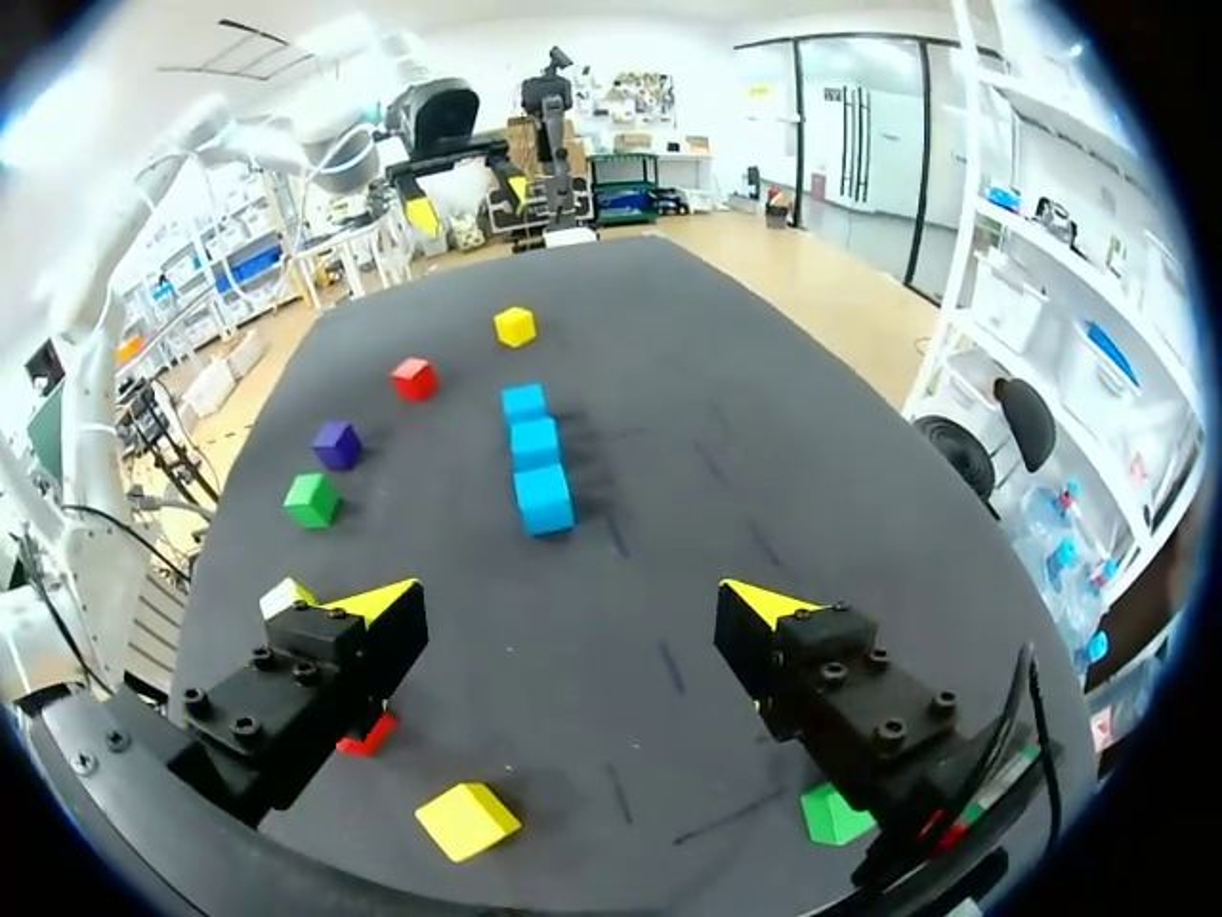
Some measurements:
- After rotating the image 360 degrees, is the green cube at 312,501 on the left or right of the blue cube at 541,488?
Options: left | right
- left
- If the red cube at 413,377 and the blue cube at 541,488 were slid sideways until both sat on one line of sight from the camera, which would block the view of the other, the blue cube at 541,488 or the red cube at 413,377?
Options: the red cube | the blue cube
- the blue cube
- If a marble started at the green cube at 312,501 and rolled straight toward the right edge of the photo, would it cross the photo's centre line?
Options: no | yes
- yes
